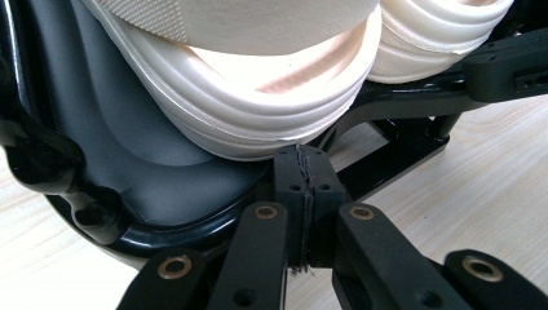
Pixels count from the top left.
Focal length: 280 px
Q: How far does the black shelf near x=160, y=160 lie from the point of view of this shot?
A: 4.8 inches
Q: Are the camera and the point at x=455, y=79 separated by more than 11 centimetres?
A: yes
